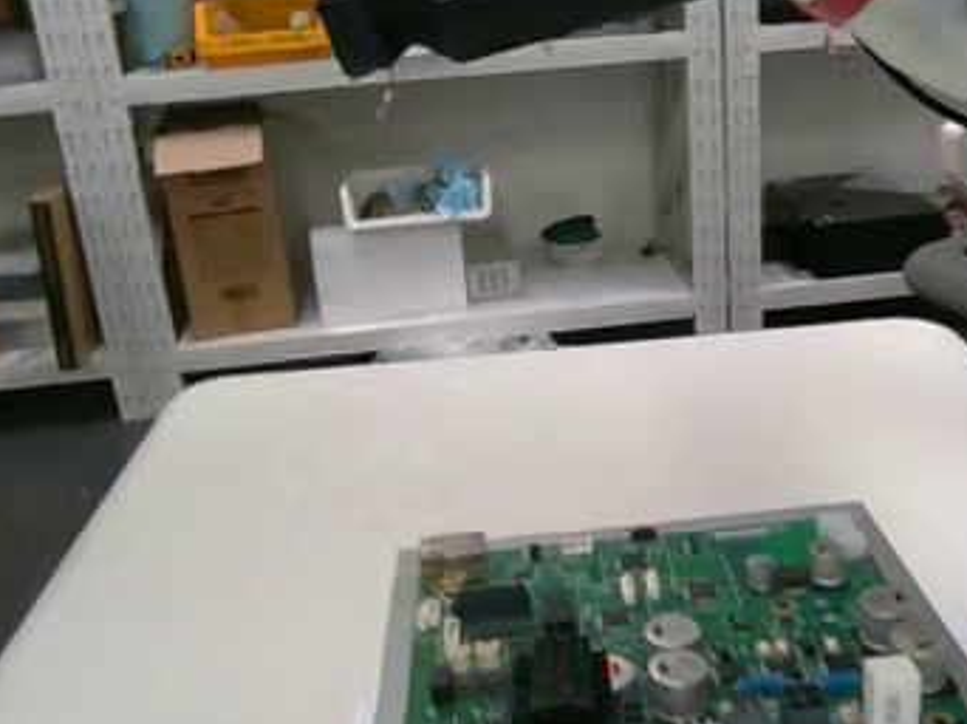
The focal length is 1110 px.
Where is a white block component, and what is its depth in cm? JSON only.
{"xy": [892, 699], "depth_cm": 32.5}
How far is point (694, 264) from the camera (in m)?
2.785
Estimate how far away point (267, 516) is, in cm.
82.3
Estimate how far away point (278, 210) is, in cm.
271.0
